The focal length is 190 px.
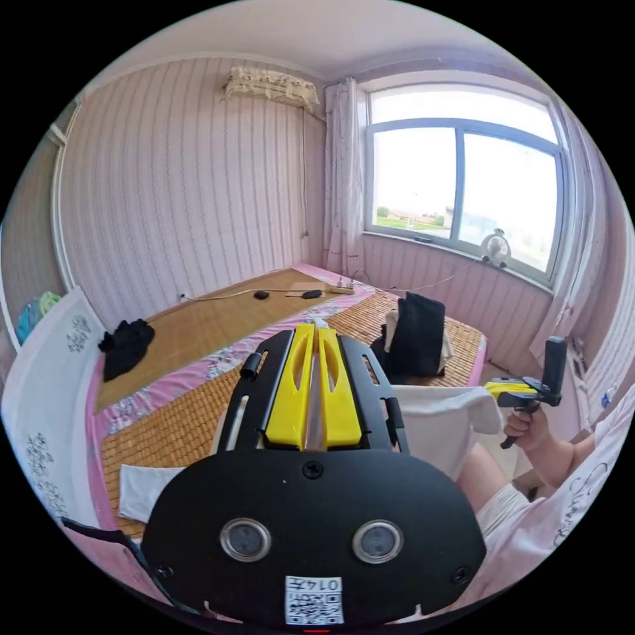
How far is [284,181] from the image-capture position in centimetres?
155.1

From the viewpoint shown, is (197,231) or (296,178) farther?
(296,178)

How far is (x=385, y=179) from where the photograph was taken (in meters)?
1.578

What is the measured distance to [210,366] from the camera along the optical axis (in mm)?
812

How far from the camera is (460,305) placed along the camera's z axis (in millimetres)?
1437

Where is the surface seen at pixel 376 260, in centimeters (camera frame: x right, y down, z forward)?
(62.1, -71.1, 195.7)

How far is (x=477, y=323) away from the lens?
1363mm

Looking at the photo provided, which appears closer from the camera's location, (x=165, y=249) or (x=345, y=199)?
(x=165, y=249)

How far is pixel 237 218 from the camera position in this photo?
56.62 inches

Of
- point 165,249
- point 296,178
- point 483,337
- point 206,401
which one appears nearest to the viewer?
point 206,401

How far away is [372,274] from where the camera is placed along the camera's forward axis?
206.4 cm

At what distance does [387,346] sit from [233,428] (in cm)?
74.4

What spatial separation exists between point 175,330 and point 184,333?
128mm

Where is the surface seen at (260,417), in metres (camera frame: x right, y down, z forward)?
(-0.023, 0.036, 0.065)

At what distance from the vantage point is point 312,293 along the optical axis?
4.647 ft

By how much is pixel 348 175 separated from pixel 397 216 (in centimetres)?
68.9

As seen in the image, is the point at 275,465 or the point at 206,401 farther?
the point at 206,401

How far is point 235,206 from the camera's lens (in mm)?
1369

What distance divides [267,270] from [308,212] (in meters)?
0.827

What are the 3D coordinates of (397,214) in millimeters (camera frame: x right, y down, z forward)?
(832, -1174, 1701)

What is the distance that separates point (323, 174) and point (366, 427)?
249.5 cm

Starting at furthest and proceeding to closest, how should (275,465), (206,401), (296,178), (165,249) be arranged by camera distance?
(296,178)
(165,249)
(206,401)
(275,465)

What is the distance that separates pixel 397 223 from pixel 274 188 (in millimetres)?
1334
